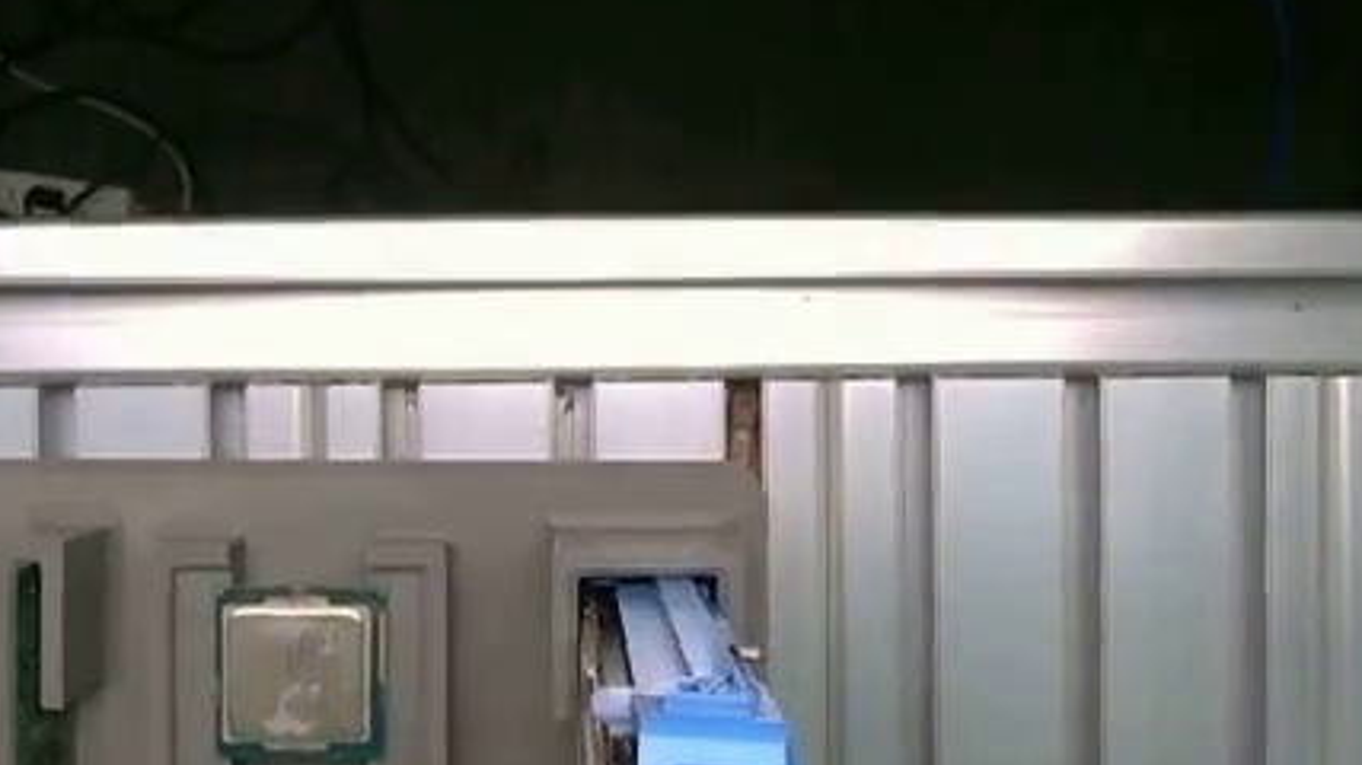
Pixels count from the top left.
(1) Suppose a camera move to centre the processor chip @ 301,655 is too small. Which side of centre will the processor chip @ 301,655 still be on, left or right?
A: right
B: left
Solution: B
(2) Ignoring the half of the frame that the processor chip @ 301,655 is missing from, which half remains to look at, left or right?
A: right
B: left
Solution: B
